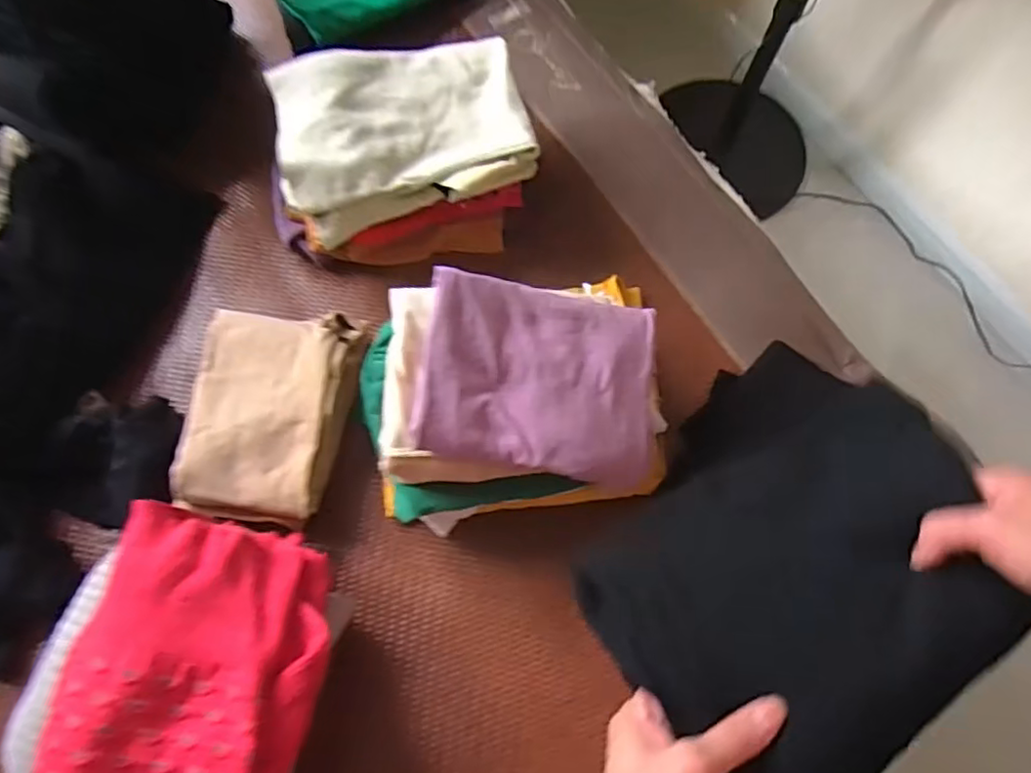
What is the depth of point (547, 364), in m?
0.552
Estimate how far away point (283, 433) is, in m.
0.620
